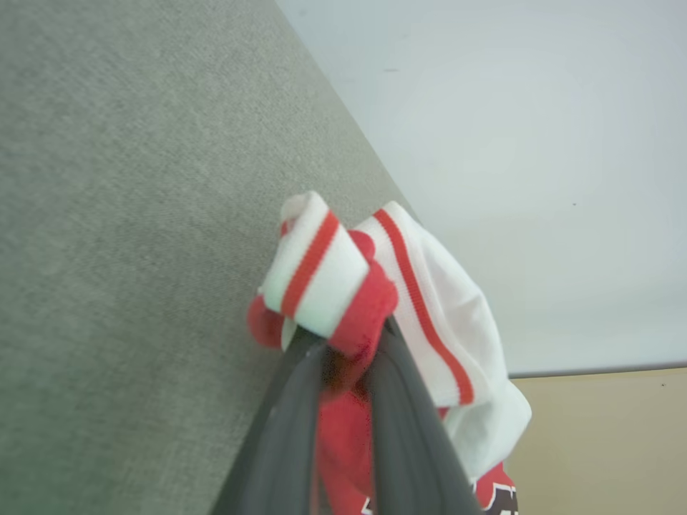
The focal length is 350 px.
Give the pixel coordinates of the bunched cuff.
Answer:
(320, 272)

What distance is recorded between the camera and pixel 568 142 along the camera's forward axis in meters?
0.530

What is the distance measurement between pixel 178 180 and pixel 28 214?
0.049 m

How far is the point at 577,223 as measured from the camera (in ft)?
2.177

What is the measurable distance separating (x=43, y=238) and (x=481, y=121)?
21.88 inches

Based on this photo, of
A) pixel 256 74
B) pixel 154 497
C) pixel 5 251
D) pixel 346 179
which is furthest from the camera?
pixel 346 179

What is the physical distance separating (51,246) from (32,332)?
0.075 feet

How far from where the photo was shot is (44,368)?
0.283 feet

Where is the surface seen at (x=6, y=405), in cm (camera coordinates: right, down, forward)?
(-8.1, 3.6, 7.9)

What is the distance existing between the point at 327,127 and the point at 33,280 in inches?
8.03

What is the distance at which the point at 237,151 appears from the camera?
15.7cm

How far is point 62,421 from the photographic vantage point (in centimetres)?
8.8

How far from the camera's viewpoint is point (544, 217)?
0.660m

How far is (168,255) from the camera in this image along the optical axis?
0.119 m

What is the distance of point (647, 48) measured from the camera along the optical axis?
1.331 feet

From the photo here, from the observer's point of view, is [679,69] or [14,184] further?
[679,69]

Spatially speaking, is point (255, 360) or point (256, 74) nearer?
point (255, 360)

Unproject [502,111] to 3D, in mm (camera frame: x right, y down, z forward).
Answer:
(232, -215, 502)
